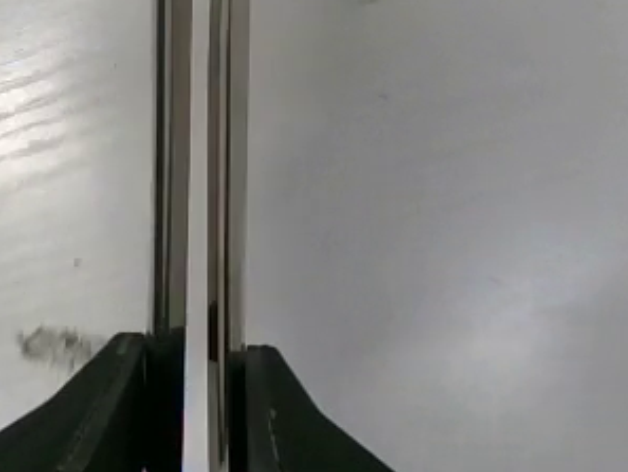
> If I drew a straight line from the spot at pixel x=248, y=208 to the spot at pixel x=246, y=337, how long would it be? [m] Format: JSON
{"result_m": 0.036}
> From where this photo was taken, how far away is the spot at pixel x=620, y=66? [m] Format: JSON
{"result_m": 0.219}
> Measure the spot at pixel x=620, y=66 to the spot at pixel x=493, y=307, straight line. [m] Format: JSON
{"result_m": 0.070}
> How much distance lies between the spot at pixel x=364, y=271 and the spot at pixel x=388, y=360, point to point? [m] Format: JSON
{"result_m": 0.027}
> Who is nearer to the camera, the spot at pixel x=58, y=428 or the spot at pixel x=388, y=360? Format: JSON
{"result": "spot at pixel x=58, y=428"}
> How far from the camera would you say the spot at pixel x=364, y=271 is? [m] Format: JSON
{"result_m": 0.223}
